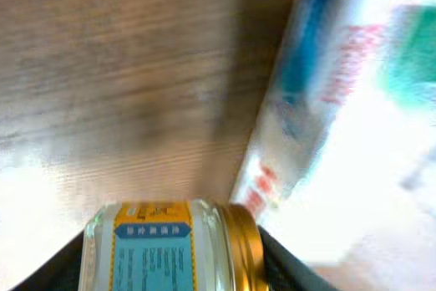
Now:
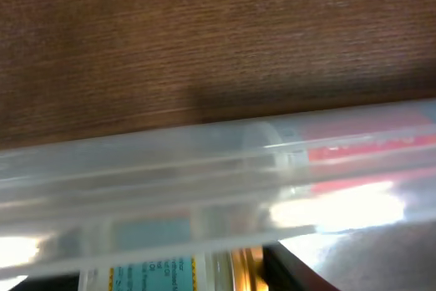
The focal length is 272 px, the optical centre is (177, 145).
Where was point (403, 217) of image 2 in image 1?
out of view
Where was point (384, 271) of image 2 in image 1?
out of view
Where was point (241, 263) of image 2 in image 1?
on the gripper
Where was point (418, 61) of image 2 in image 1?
out of view
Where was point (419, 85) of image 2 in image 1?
out of view
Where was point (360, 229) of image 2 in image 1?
out of view
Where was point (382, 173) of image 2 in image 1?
out of view
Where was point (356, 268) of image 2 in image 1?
out of view
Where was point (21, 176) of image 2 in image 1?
out of view
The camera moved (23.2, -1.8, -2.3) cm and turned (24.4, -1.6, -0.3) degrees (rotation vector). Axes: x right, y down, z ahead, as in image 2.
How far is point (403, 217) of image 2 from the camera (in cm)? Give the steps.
In image 1: out of view, so can't triangulate
Depth ≈ 15.2 cm
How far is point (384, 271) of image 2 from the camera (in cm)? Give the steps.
In image 1: out of view, so can't triangulate
Depth ≈ 15.8 cm
